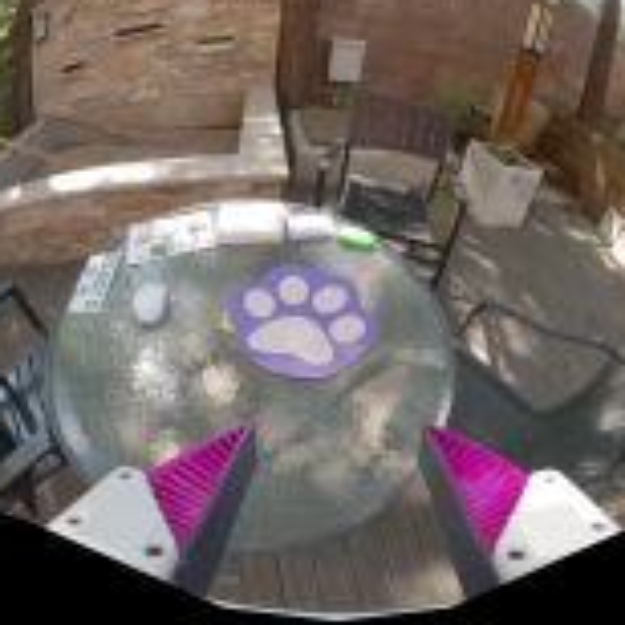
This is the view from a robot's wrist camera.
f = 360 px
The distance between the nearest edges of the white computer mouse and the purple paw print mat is 0.117 metres.
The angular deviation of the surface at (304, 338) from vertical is 90 deg.
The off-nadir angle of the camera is 42 deg.
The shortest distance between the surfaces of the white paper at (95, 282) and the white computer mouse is 0.094 metres.
